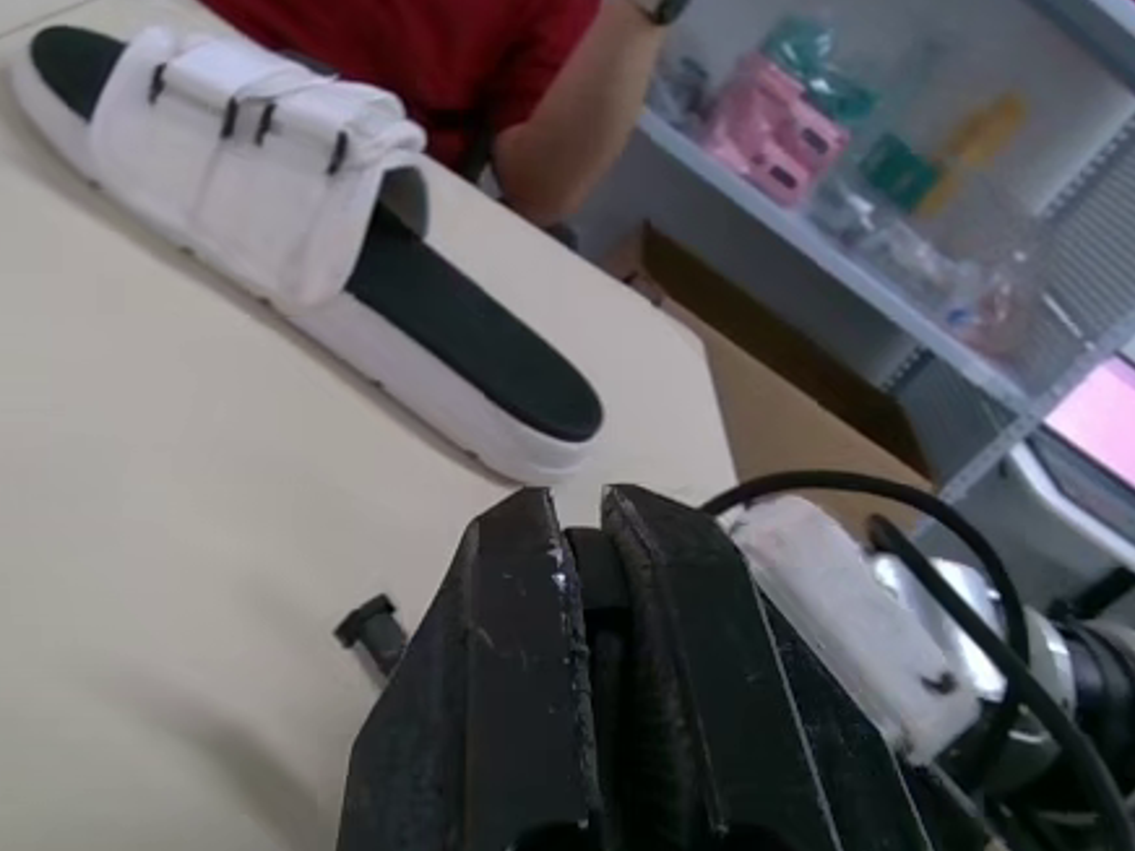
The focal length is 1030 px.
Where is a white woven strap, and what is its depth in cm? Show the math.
Location: (261, 157)
Opposite edges: (109, 79), (368, 218)
Apparent size = √((368 − 109)² + (218 − 79)²) = 294 px
Actual size ≈ 10.1 cm
Depth = focal length × actual size / apparent size = 1030 × 10.1 / 294 = 35.4 cm
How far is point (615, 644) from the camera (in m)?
0.079
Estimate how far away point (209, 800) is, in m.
0.215
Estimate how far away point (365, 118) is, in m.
0.362
